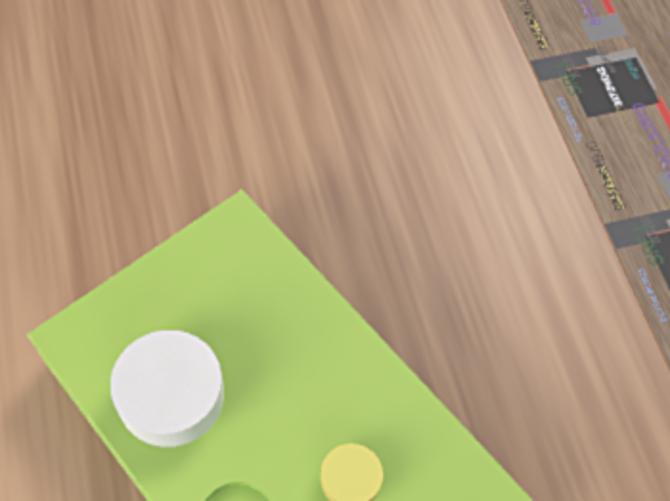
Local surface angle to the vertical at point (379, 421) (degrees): 90°
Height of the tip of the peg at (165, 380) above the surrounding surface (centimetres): 1.3 cm
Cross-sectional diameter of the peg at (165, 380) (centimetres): 3.6 cm
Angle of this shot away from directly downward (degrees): 29°
